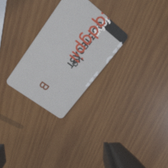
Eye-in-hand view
How far forward must the end effector still travel before its fingertips draw even with the card? In cm, please.
The axial distance from the jaws to the card is 6.2 cm.

Which way should you move, and how far in each direction, so you point directly at the card? In cm, please.
For the TCP to aim directly at the card, the required in-plane correction is 0.4 cm right and 4.0 cm up.

